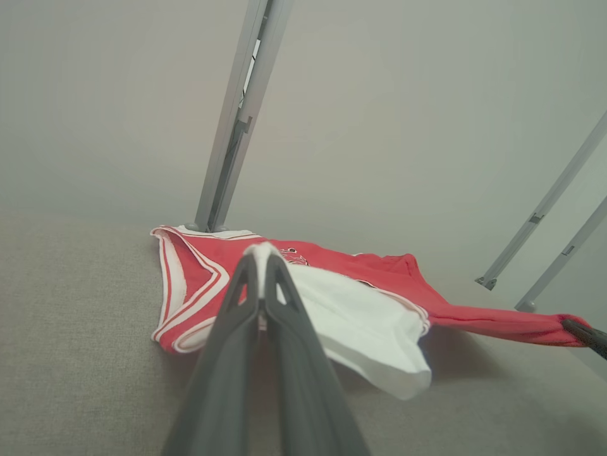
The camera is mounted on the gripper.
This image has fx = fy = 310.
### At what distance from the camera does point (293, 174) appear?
Along the camera's viewing axis, point (293, 174) is 73.4 cm out.

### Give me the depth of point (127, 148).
By my estimate, point (127, 148) is 56.9 cm from the camera.

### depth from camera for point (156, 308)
Point (156, 308) sits 25.9 cm from the camera.

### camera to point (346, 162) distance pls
Point (346, 162) appears at a camera distance of 76.7 cm.

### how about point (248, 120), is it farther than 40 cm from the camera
Yes

